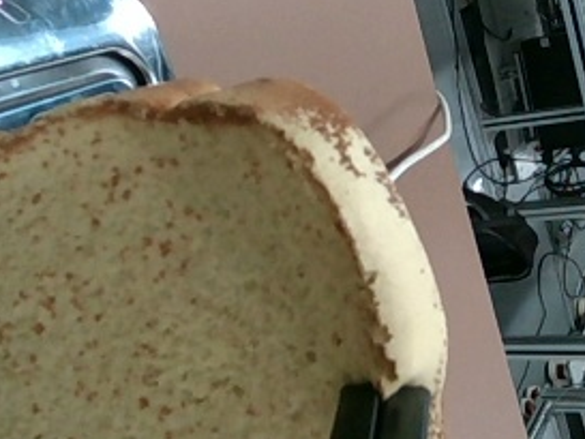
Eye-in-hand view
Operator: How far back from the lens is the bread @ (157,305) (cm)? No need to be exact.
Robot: 19 cm
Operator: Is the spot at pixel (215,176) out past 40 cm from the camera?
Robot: no
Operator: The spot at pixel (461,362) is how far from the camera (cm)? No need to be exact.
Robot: 83 cm
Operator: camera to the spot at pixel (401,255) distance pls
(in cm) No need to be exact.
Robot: 16 cm
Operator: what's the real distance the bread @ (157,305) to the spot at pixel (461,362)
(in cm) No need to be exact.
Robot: 68 cm
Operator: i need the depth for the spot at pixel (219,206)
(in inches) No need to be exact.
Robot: 7 in
